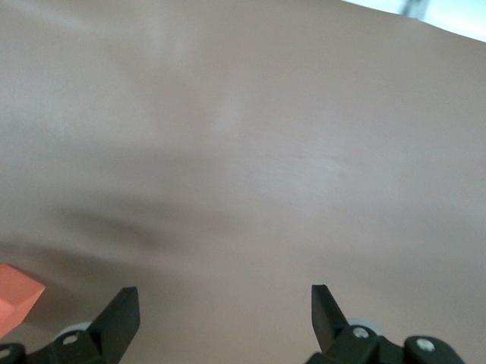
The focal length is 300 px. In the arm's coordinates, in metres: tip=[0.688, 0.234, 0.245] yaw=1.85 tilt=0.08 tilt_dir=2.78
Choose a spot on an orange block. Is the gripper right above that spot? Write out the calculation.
Orange block: pixel (15, 299)
Spot straight below the gripper: (227, 216)
Offset right in the image ≈ -0.268 m
Offset up in the image ≈ -0.097 m
Image right, in the arm's axes = (cos(yaw), sin(yaw)) = (cos(1.85), sin(1.85)) = (-0.276, 0.961)
Image up, in the arm's axes = (-sin(yaw), cos(yaw)) = (-0.961, -0.276)
Move = offset right · image right + offset up · image up = -0.268 · (-0.276, 0.961) + (-0.097) · (-0.961, -0.276) = (0.167, -0.231) m
Goal = tip + move = (0.688, 0.234) + (0.167, -0.231) = (0.855, 0.003) m
Distance to move = √(0.167² + (-0.231)²) = 0.285 m
Lined up (within 0.02 m)? 0.285 ≥ 0.02, so no
